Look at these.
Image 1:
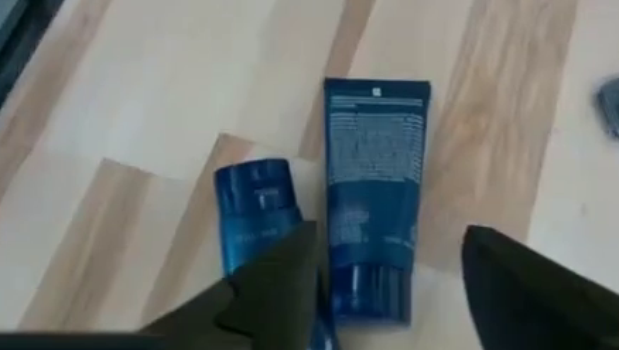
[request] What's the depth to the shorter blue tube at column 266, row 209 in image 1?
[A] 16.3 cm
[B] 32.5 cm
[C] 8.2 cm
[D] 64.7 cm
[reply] A
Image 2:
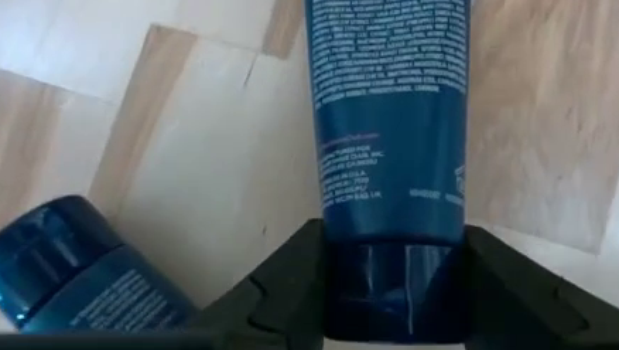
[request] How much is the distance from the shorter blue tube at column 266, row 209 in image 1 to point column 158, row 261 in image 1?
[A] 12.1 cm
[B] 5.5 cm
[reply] B
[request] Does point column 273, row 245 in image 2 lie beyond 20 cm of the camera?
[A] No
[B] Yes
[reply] A
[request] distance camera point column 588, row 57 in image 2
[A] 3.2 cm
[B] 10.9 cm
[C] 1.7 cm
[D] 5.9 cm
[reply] B
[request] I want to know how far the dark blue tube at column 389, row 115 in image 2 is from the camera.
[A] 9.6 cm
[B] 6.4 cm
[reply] A
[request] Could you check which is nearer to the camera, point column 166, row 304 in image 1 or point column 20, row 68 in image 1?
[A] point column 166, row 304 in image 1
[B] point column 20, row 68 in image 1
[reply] A
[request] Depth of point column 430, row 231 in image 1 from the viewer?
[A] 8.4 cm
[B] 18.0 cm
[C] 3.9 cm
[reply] B
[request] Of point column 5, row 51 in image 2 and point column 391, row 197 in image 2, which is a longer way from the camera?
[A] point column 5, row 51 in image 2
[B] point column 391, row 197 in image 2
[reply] A
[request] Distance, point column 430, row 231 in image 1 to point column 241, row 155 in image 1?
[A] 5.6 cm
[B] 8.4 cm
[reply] B
